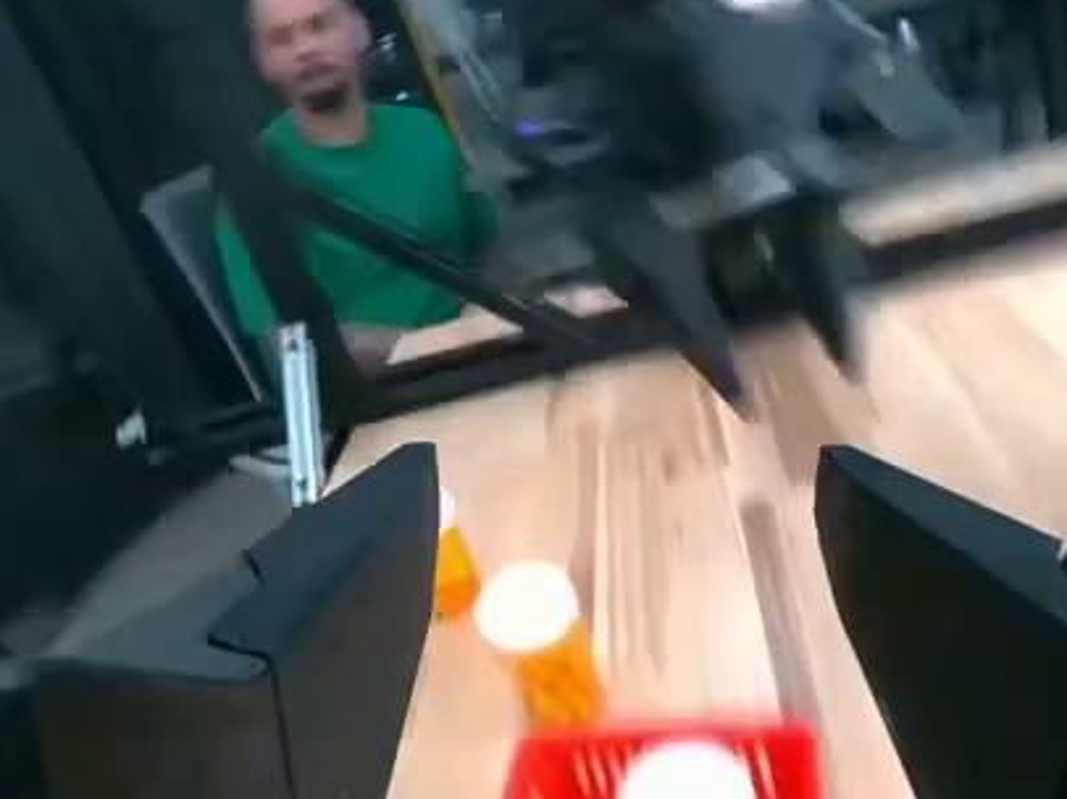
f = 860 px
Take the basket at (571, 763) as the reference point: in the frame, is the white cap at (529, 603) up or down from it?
up
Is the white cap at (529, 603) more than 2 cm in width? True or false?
True
